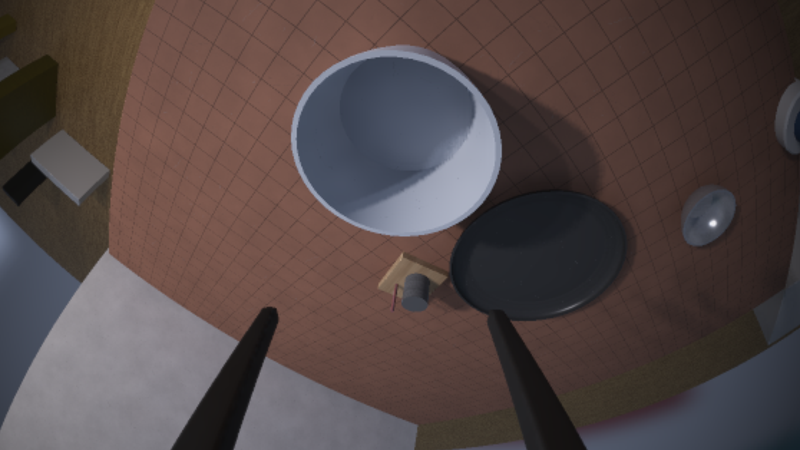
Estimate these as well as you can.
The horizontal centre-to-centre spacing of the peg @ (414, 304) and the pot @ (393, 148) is 0.22 m.
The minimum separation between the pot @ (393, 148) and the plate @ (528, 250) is 0.06 m.
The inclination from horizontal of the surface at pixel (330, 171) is 82 degrees.
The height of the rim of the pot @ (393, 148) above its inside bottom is 0.08 m.
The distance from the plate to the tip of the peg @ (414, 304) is 0.04 m.
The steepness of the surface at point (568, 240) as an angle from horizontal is 0 degrees.
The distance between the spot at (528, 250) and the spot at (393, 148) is 0.20 m.
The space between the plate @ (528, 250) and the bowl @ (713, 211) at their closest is 0.07 m.
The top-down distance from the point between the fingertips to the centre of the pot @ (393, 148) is 0.02 m.
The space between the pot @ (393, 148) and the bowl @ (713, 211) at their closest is 0.25 m.
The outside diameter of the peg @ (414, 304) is 0.03 m.
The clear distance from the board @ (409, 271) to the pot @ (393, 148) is 0.11 m.
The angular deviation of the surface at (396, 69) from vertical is 90 degrees.
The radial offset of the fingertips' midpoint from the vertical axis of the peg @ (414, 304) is 0.23 m.
